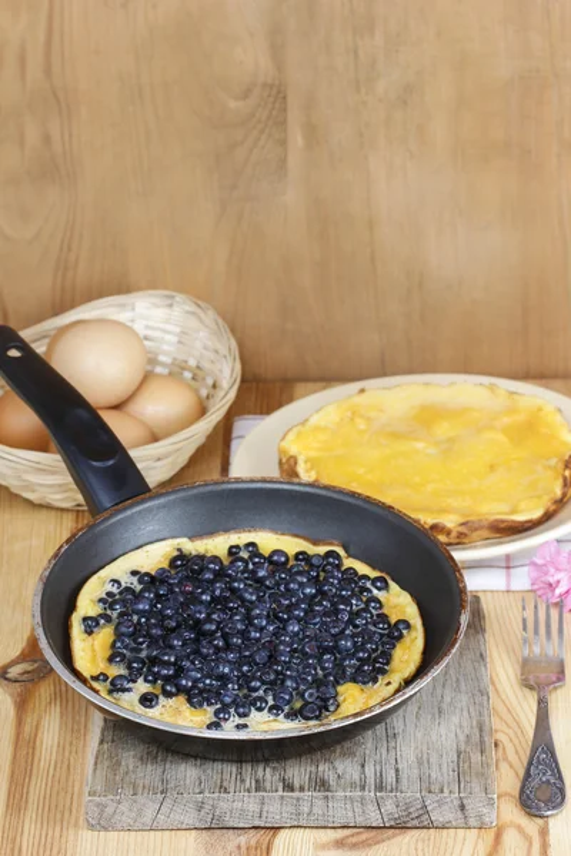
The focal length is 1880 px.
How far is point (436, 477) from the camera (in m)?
1.15
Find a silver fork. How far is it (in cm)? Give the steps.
Location: (543, 745)
Edge pixels: (537, 599), (543, 816)
Size in pixels = √((543 − 537)² + (816 − 599)²) = 217 px
Physical size ≈ 11.2 cm
Distance from the camera = focal length × physical size / size in pixels = 1880 × 11.2 / 217 = 97.0 cm
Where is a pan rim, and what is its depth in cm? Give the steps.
Location: (250, 734)
Edge pixels: (36, 631), (464, 622)
Size in pixels = √((464 − 36)² + (631 − 622)²) = 428 px
Physical size ≈ 20.7 cm
Distance from the camera = focal length × physical size / size in pixels = 1880 × 20.7 / 428 = 90.9 cm
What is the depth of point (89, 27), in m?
1.22
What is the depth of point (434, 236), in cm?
129.6
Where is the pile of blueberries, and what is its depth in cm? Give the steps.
Location: (249, 634)
Edge pixels: (89, 634), (408, 628)
Size in pixels = √((408 − 89)² + (634 − 628)²) = 319 px
Physical size ≈ 16.6 cm
Distance from the camera = focal length × physical size / size in pixels = 1880 × 16.6 / 319 = 97.8 cm
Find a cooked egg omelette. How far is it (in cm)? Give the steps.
Location: (219, 545)
Edge pixels: (70, 622), (421, 637)
Size in pixels = √((421 − 70)² + (637 − 622)²) = 351 px
Physical size ≈ 18.3 cm
Distance from the camera = focal length × physical size / size in pixels = 1880 × 18.3 / 351 = 98.0 cm
